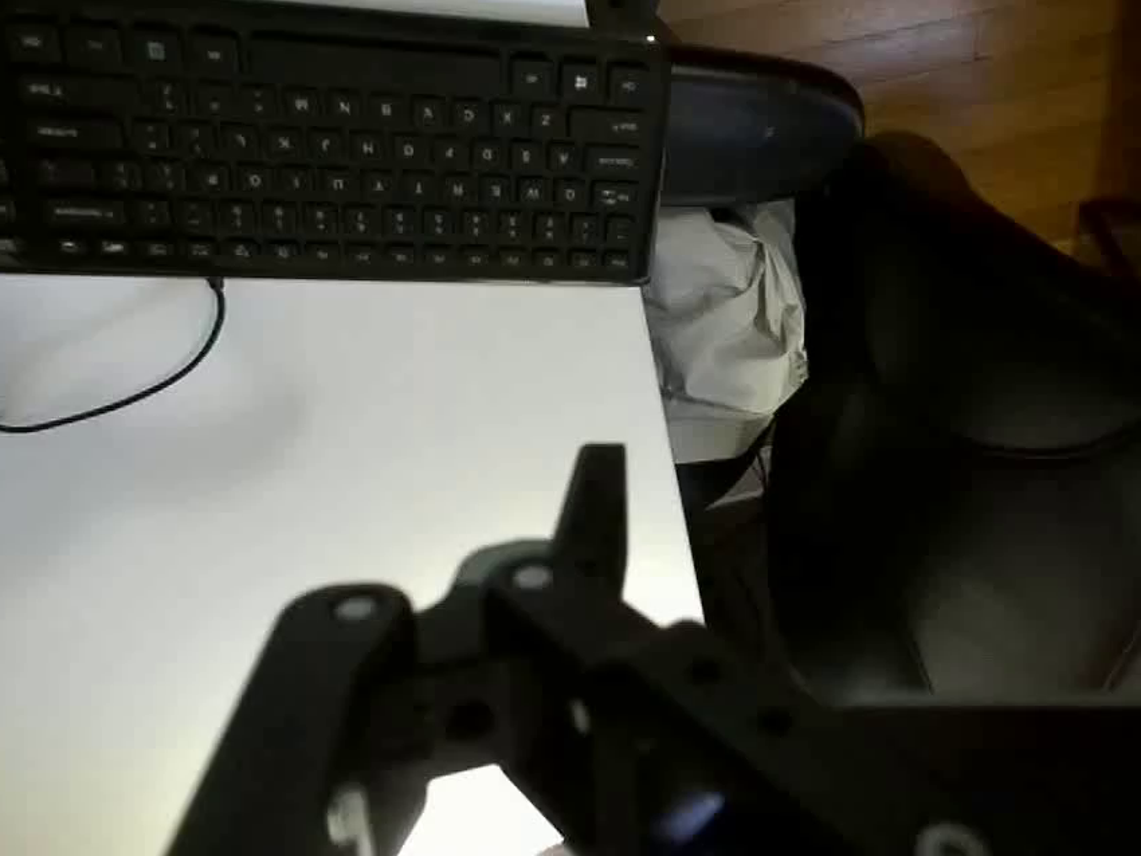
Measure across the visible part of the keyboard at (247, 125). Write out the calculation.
Real size ~ 13.4 cm
Opposite edges: (243, 275), (251, 0)
Apparent size = sqrt((251 - 243)**2 + (275 - 0)**2) = 275 px
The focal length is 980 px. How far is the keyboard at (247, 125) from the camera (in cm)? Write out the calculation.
Depth = focal length * real size / apparent size = 980 * 13.4 / 275 = 47.8 cm
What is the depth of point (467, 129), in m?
0.484
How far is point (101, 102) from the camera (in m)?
0.443
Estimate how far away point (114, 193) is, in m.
0.468
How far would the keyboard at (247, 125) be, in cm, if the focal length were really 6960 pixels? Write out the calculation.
Depth = focal length * real size / apparent size = 6960 * 13.4 / 275 = 339.1 cm
